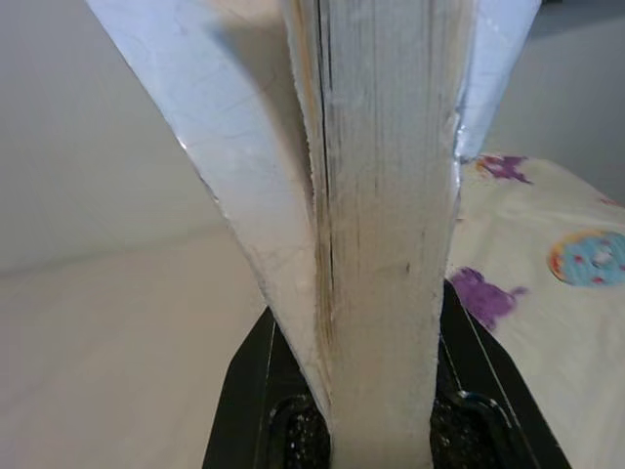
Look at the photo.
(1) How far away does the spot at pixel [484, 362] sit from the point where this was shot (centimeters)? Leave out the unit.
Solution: 6.7
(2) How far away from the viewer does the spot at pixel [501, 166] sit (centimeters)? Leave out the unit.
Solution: 84.0
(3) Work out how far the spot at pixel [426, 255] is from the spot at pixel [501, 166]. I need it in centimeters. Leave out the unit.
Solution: 88.1
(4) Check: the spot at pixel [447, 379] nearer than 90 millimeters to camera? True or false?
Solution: True
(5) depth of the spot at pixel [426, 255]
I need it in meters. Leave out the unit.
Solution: 0.061
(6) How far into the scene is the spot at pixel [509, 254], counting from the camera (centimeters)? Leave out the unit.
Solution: 59.0
